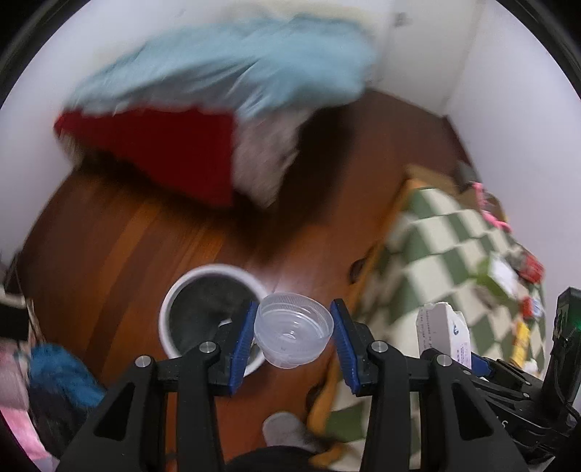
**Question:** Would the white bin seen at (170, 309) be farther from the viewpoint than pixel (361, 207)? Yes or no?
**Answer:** No

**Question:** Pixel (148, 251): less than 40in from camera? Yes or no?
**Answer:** Yes

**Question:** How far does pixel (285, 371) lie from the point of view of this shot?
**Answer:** 24.1in

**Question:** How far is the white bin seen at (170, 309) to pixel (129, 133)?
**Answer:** 29.1in

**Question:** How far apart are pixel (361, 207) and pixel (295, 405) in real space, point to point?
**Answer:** 32.6in

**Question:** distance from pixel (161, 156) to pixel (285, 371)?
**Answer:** 34.2in

